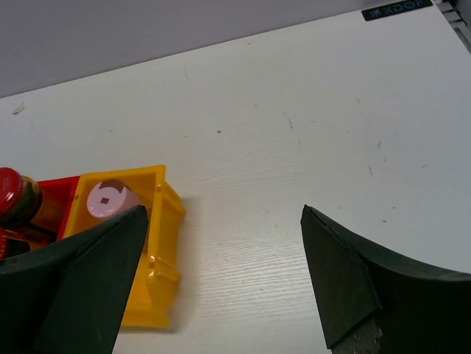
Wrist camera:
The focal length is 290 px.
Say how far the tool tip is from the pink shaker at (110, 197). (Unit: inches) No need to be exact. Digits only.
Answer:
8
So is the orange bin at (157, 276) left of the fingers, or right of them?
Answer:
left
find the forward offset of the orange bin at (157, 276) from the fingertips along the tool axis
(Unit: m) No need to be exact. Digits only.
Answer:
0.03
